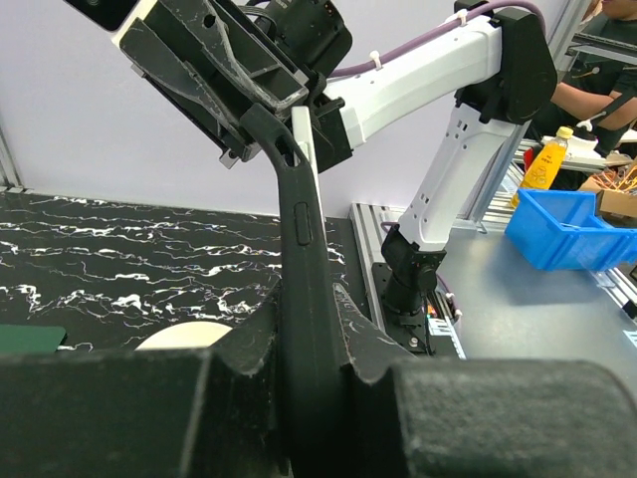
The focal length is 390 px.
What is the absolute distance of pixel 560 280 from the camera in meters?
0.794

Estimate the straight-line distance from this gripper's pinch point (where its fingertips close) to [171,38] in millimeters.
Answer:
175

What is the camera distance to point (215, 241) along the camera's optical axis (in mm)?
723

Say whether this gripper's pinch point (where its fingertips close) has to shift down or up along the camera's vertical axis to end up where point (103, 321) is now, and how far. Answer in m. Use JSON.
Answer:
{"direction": "down", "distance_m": 0.093}

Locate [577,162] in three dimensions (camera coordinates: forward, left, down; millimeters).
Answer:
(1278, -858, -266)

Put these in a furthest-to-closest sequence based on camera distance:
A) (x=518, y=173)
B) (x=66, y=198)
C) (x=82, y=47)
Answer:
(x=518, y=173) → (x=66, y=198) → (x=82, y=47)

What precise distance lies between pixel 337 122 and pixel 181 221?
49.9 cm

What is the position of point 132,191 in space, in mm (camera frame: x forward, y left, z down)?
(831, 403, -110)

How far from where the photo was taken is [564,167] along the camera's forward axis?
1.296 meters

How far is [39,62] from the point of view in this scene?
67.8 cm

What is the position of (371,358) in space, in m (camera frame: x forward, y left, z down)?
(0.078, -0.010, 0.023)

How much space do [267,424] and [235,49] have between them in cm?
22.6

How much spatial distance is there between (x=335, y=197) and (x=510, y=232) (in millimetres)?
403

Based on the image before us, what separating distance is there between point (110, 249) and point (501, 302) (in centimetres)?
70.4

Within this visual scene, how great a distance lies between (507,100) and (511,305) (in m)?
0.429

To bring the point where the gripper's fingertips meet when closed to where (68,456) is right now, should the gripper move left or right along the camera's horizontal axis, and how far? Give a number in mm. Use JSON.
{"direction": "left", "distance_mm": 17}

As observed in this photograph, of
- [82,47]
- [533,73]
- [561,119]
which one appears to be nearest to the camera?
[533,73]

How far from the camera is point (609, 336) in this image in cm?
68.3

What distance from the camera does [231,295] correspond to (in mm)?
625

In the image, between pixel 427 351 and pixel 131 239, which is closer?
pixel 427 351

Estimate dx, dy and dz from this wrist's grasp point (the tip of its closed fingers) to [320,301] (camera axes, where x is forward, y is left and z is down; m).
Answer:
(-0.066, -0.002, -0.007)

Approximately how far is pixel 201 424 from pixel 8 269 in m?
0.733

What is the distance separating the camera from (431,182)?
1.678 feet

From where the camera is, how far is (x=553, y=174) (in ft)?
3.077

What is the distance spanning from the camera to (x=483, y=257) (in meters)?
0.817

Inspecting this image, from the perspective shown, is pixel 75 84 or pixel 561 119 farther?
pixel 561 119

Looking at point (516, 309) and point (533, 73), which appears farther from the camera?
point (516, 309)
